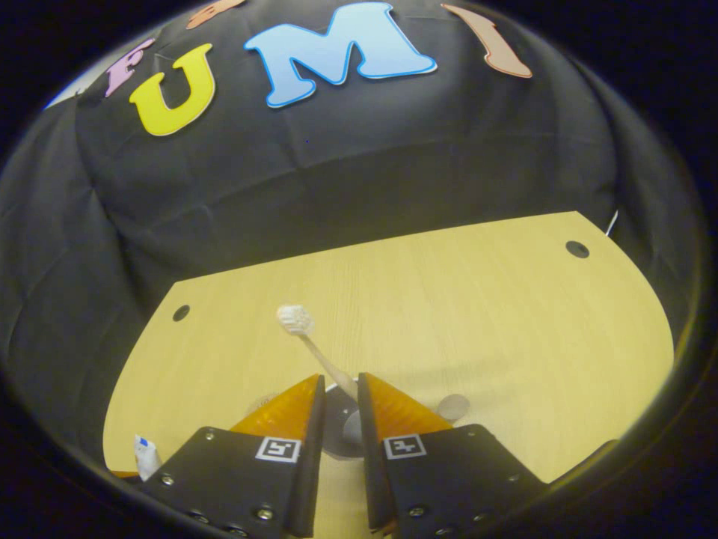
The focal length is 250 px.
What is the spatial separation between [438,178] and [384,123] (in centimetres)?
16.1

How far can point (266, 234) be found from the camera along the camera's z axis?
20.70 inches

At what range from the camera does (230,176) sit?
439 millimetres

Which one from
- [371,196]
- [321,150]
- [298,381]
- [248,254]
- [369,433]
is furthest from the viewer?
[248,254]

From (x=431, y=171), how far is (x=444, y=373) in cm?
39.8

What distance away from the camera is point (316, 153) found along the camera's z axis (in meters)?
0.412

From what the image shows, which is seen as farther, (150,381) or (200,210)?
(200,210)

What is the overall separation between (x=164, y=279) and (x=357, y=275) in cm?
70.8

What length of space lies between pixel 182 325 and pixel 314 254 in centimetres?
33.3

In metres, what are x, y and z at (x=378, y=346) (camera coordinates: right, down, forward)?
(0.026, 0.108, 0.283)

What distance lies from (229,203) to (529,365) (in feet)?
2.106

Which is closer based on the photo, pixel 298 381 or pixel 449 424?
pixel 449 424

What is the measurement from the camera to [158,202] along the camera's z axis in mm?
465

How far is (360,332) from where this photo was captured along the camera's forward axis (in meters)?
0.307

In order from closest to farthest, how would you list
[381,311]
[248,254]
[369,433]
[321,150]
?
1. [369,433]
2. [381,311]
3. [321,150]
4. [248,254]

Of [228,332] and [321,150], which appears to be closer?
[228,332]

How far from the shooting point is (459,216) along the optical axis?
47.8 centimetres

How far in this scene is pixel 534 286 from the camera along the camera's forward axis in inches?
11.47

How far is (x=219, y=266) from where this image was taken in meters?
0.590

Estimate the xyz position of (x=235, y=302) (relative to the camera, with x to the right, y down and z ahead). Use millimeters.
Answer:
(-236, 71, 414)

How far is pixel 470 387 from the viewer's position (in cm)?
20.8

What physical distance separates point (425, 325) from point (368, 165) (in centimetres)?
34.0

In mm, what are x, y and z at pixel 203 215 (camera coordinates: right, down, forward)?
(-386, -157, 497)
